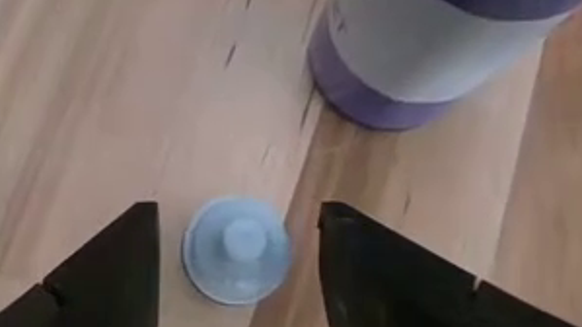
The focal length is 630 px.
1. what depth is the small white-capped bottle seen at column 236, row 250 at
10.1 centimetres
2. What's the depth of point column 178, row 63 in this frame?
14.2 centimetres
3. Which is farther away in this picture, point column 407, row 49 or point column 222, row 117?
point column 222, row 117
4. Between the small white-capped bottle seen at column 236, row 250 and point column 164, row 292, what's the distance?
3.7 centimetres
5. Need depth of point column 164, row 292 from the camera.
13.1 centimetres
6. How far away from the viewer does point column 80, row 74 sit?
13.8 centimetres
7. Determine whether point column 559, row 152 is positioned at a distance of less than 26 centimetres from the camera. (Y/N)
Y
